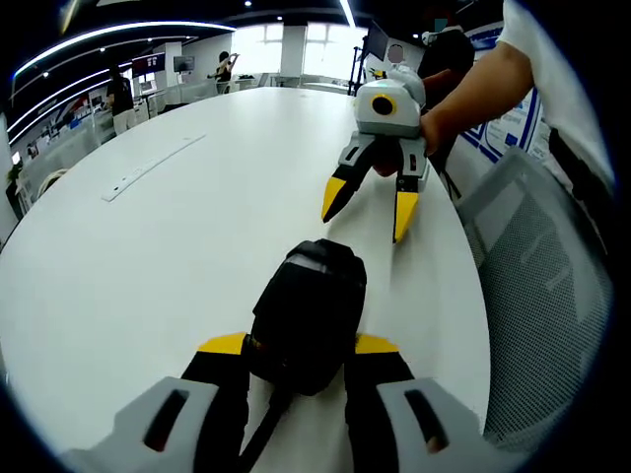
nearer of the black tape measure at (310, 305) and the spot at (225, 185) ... black tape measure at (310, 305)
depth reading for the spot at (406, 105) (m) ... 0.17
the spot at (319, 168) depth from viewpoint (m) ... 0.34
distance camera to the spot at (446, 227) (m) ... 0.27
